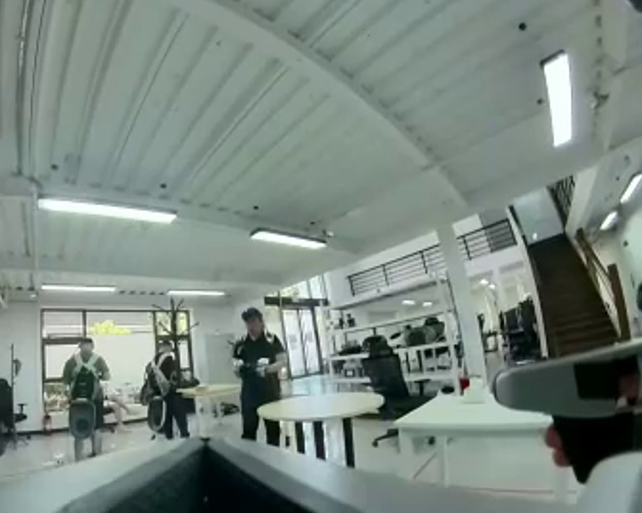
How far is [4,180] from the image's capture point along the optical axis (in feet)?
4.550

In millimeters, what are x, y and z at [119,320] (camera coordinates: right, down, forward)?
(-3379, 1057, 4037)

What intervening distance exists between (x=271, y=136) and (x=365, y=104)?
781 mm

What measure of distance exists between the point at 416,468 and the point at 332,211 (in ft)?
9.725

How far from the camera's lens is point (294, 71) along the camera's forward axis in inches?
71.96

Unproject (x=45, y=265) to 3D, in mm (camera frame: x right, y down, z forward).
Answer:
(-3594, -23, 2699)

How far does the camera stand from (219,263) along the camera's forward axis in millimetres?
4627

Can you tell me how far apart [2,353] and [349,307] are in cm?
588.5

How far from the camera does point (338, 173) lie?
309.9 centimetres

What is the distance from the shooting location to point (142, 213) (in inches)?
81.68

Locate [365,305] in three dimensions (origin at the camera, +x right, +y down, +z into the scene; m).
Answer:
(0.723, 0.769, 4.849)

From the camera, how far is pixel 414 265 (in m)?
6.500

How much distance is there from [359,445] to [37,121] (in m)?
4.070

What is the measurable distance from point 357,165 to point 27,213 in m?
3.401

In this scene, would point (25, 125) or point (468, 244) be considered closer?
point (25, 125)

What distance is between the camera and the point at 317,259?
528.2cm

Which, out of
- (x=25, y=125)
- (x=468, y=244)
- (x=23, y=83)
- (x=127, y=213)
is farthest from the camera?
(x=468, y=244)

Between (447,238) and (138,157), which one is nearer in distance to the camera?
(138,157)

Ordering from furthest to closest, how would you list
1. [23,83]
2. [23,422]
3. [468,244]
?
[468,244] → [23,422] → [23,83]

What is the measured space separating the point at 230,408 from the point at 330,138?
5303 millimetres

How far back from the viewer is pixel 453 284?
4306 mm

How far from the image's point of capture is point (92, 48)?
110.9 centimetres

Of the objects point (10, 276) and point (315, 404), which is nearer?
point (315, 404)
